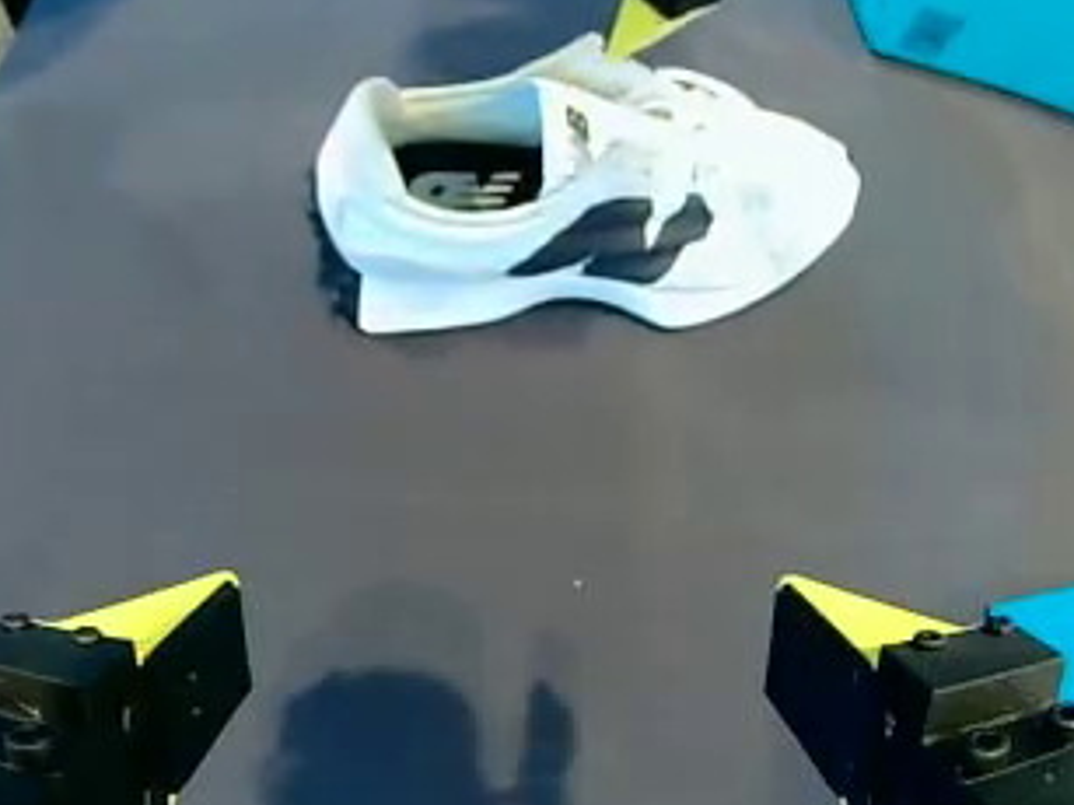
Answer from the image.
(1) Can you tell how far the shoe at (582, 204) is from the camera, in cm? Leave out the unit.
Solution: 30.0
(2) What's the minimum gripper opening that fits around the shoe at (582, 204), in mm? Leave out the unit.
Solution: 129
